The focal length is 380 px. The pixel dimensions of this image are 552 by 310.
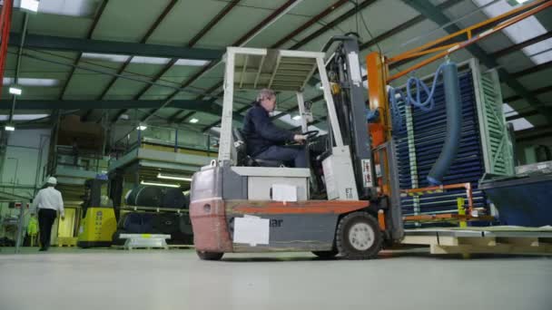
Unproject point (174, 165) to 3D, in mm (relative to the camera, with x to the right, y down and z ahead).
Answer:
(-3234, 334, 12203)

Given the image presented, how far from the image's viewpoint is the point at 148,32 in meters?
10.3

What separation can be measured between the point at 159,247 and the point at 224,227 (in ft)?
23.4

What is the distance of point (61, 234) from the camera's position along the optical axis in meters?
22.5

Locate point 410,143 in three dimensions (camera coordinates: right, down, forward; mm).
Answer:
(3744, -315, 10609)

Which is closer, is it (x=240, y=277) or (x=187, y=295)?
(x=187, y=295)

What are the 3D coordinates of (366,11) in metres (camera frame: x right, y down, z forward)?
(2.32, -3.70, 9.83)

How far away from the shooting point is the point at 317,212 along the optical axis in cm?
388

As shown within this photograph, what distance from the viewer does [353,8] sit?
384 inches

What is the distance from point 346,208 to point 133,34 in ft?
28.9

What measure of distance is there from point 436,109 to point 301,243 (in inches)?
311

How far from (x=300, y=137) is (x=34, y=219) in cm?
2016

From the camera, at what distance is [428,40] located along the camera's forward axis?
10.7 metres

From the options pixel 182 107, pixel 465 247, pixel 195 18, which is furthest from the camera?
pixel 182 107

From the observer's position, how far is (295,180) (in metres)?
3.99

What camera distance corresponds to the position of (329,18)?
10.3 metres

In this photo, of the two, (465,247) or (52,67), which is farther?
(52,67)

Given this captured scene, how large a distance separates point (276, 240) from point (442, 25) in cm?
807

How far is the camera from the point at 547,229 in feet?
12.3

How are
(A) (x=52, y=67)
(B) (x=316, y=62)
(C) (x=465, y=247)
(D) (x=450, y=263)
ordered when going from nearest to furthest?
(D) (x=450, y=263), (C) (x=465, y=247), (B) (x=316, y=62), (A) (x=52, y=67)

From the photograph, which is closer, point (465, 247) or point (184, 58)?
point (465, 247)

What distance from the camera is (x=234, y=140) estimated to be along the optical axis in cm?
471

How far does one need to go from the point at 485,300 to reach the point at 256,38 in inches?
424
